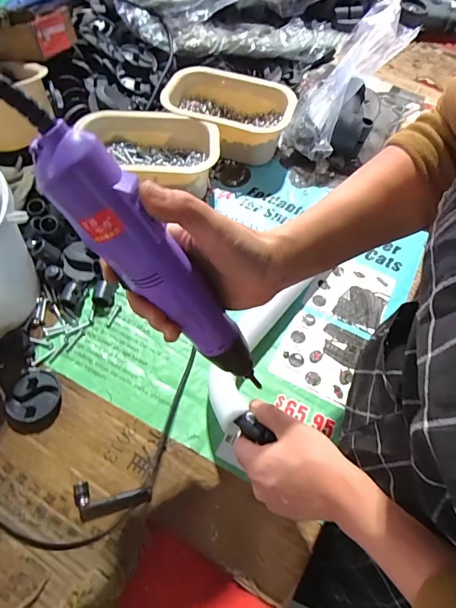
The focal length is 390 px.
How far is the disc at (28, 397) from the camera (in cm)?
43.5
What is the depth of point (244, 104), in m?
0.604
